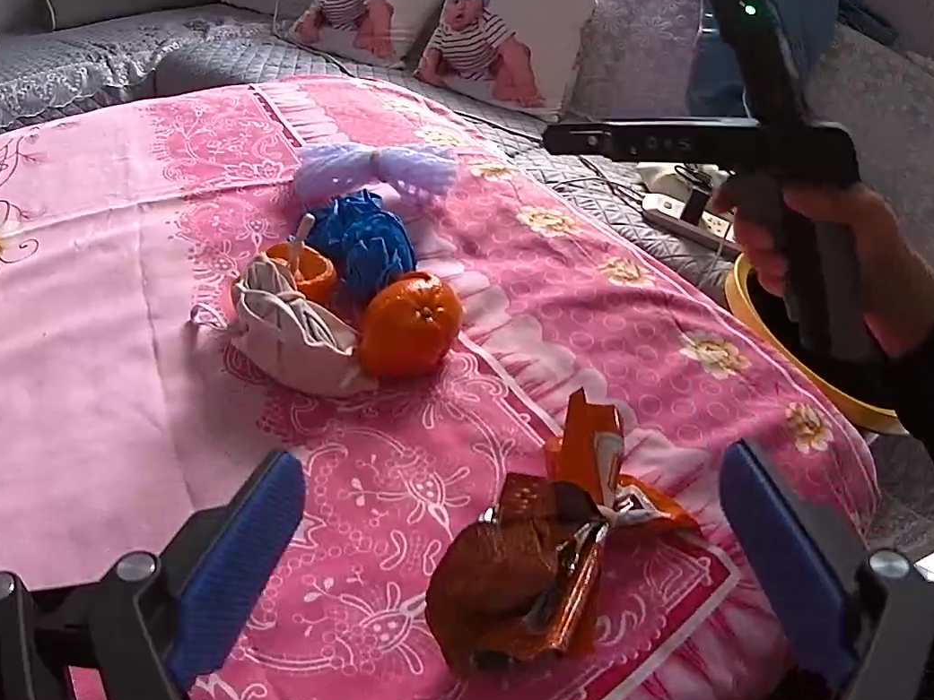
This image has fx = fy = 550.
Q1. If you counted objects on each side of the photo's vertical midline, which side's count, right or left, would leave out the pale crumpled wad?
A1. right

Q2. Starting above the crumpled orange-brown snack wrapper, does the gripper need to move left in the image to reach the pale crumpled wad?
A2. yes

Q3. Assuming identical actual sizes, which would cover more pixels: the pale crumpled wad or the crumpled orange-brown snack wrapper?
A3. the crumpled orange-brown snack wrapper

Q4. Does the crumpled orange-brown snack wrapper fail to be farther from the camera than the mandarin @ [413, 324]?
A4. yes

